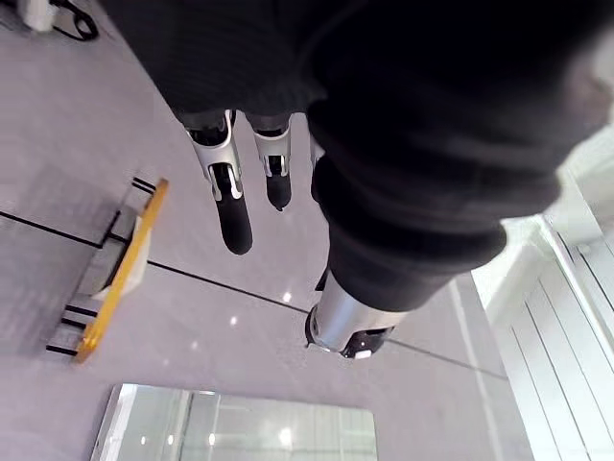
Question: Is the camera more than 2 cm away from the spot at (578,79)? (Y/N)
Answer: Y.

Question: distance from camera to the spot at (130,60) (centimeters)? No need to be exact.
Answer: 62 cm.

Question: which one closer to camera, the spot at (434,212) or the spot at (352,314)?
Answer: The spot at (434,212).

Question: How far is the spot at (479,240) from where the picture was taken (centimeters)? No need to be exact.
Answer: 10 cm.

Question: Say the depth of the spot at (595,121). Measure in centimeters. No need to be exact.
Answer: 6 cm.

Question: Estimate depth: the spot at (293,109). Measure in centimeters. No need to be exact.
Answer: 9 cm.

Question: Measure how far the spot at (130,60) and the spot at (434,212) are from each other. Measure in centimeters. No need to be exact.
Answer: 79 cm.

